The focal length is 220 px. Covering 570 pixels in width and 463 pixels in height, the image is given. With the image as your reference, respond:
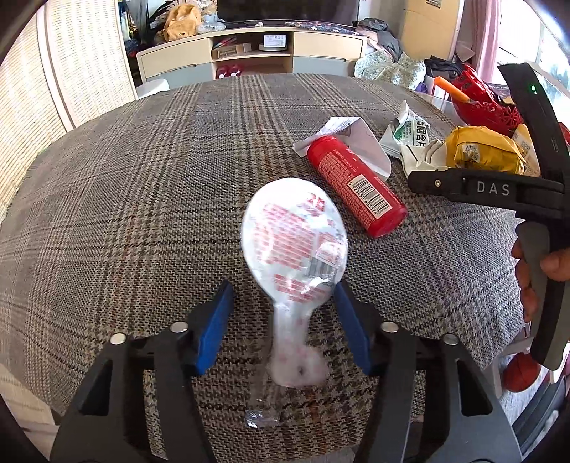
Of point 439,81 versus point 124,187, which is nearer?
point 124,187

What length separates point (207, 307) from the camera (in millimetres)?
88

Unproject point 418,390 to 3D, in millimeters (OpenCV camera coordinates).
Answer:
(79, 96, 87)

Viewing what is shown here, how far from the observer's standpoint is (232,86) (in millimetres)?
323

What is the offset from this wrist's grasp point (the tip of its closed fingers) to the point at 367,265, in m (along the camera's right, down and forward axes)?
(0.054, -0.012, 0.005)

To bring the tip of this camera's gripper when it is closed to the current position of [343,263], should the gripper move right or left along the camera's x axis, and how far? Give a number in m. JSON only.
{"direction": "right", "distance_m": 0.031}

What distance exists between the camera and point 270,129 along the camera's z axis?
0.227 m

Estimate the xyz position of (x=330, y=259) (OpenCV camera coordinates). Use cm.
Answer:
(2.3, 1.5, 11.3)

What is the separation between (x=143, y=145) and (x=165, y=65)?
1.281m

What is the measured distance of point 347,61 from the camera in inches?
43.09

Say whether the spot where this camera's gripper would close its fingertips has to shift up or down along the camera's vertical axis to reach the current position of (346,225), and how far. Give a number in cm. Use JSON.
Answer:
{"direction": "up", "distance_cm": 3.8}

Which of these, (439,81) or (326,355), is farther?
(439,81)

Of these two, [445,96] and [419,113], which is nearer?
[419,113]

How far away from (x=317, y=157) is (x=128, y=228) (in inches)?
6.51

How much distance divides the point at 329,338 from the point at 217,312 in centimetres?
6.3

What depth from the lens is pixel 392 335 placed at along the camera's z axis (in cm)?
6.8

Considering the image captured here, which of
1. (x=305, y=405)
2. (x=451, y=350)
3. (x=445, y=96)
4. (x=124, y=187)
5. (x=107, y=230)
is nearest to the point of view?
(x=451, y=350)

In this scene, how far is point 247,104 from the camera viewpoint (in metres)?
0.267

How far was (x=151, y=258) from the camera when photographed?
0.133 m

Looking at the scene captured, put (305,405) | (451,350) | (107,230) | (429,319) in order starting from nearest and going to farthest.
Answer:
(451,350) < (305,405) < (429,319) < (107,230)

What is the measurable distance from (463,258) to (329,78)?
1.331 ft

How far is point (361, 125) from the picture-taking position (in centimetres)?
18.1

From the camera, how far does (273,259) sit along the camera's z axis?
0.107m

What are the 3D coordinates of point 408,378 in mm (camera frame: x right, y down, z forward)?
(37, 45, 47)

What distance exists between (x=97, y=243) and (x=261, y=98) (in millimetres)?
282

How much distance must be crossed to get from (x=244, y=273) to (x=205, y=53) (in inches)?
56.58

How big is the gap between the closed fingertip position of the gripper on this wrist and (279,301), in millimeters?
27
